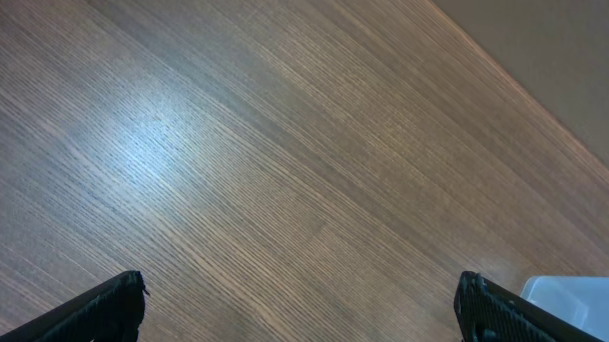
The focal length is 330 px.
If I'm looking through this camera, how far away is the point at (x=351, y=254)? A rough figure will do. 12 inches.
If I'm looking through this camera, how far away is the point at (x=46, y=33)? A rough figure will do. 11 inches.
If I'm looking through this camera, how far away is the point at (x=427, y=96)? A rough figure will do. 14 inches.
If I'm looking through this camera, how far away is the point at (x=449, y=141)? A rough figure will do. 14 inches.
